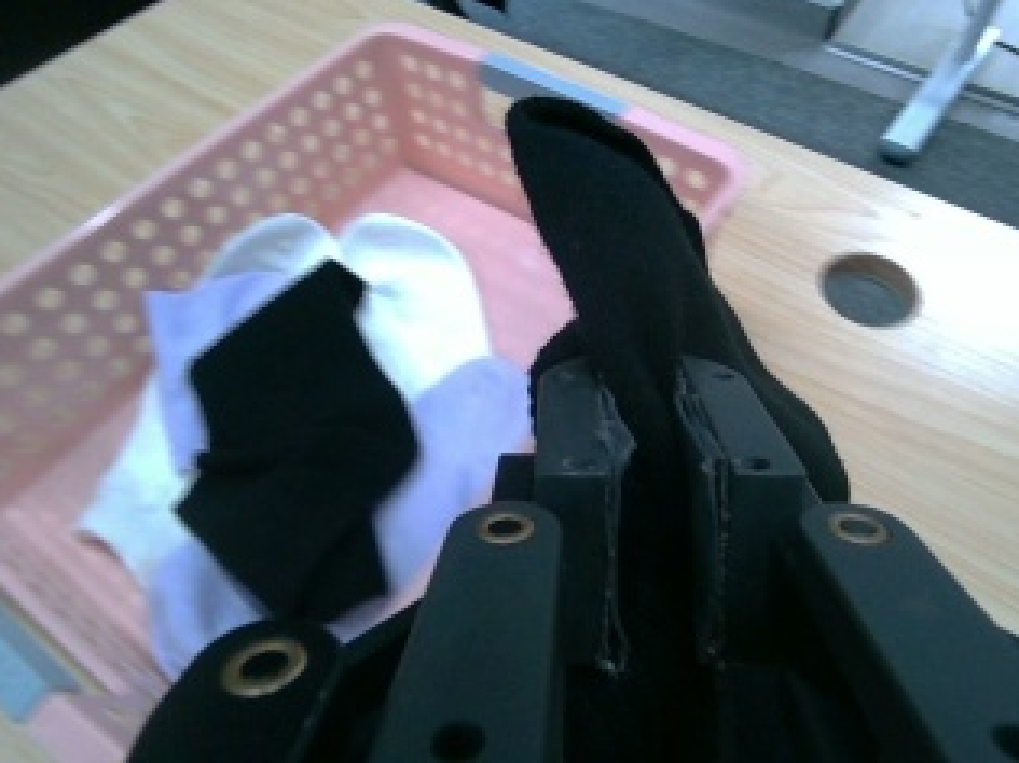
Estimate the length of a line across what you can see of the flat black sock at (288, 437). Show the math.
Real size ≈ 8.4 cm
Edges: (209, 430), (415, 449)
Size in pixels = sqrt((415 - 209)^2 + (449 - 430)^2) = 207 px
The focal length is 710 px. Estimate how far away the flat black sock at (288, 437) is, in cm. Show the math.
Distance = focal length * real size / size in pixels = 710 * 8.4 / 207 = 28.8 cm
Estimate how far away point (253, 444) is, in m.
0.280
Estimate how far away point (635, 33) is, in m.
1.556
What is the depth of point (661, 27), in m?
1.568
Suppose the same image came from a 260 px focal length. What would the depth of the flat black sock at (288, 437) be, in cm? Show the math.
Distance = focal length * real size / size in pixels = 260 * 8.4 / 207 = 10.6 cm
